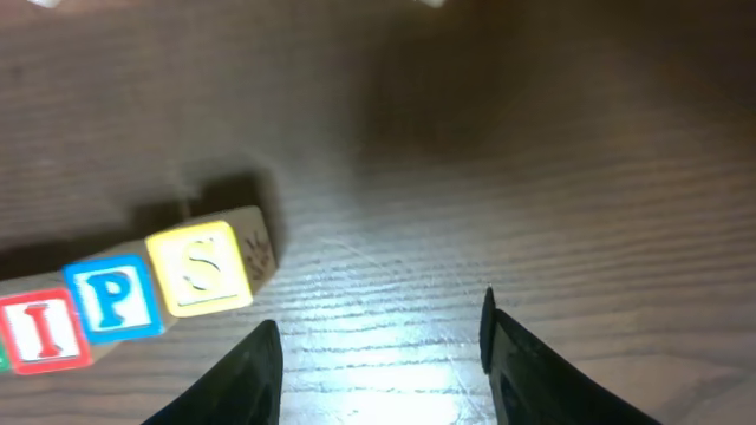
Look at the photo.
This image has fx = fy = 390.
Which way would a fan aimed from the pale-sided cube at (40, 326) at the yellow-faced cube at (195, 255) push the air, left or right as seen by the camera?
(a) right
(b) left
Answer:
a
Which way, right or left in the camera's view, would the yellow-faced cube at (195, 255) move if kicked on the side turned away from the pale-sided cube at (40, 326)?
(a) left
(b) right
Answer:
a
